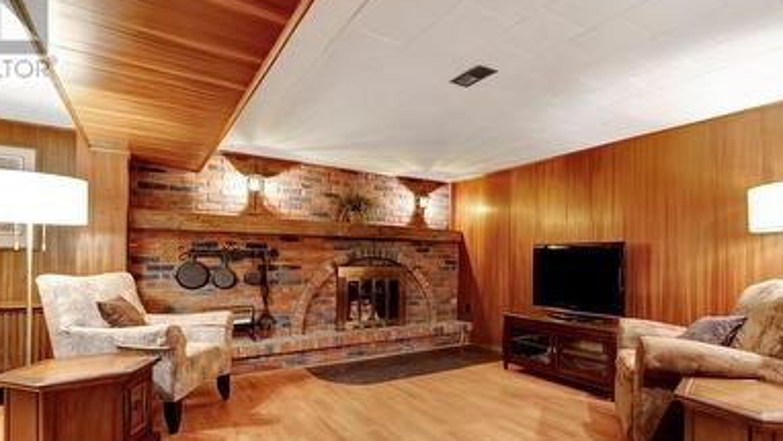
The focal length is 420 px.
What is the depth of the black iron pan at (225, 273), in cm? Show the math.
Edges: (220, 253), (232, 287)
Real size ≈ 35.5 cm
Apparent size = sqrt((232 - 220)^2 + (287 - 253)^2) = 36 px
Distance = focal length * real size / apparent size = 420 * 35.5 / 36 = 414.2 cm
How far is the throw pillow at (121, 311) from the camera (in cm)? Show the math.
Edges: (100, 316), (143, 312)
Real size ≈ 26.9 cm
Apparent size = sqrt((143 - 100)^2 + (316 - 312)^2) = 43 px
Distance = focal length * real size / apparent size = 420 * 26.9 / 43 = 262.7 cm
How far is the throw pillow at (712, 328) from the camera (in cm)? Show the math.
Edges: (680, 336), (744, 317)
Real size ≈ 35.7 cm
Apparent size = sqrt((744 - 680)^2 + (336 - 317)^2) = 67 px
Distance = focal length * real size / apparent size = 420 * 35.7 / 67 = 223.8 cm
